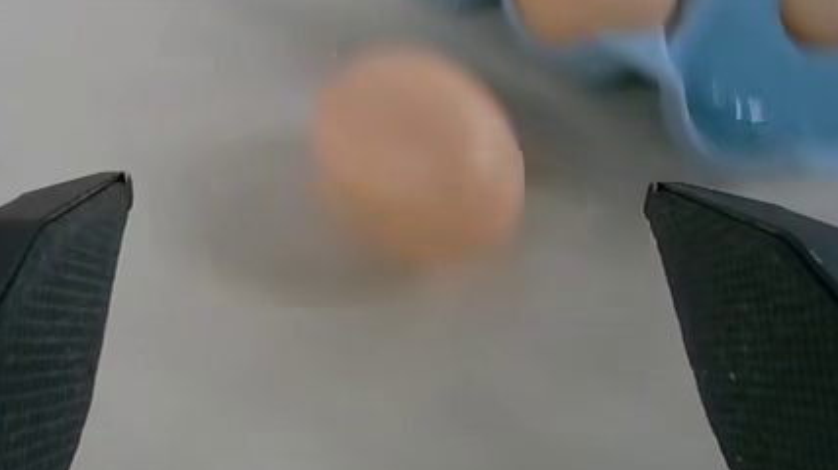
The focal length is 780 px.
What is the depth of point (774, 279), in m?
0.07
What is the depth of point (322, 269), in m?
0.16
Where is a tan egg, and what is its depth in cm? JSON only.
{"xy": [418, 149], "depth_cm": 14.3}
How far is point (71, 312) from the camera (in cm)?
8.1
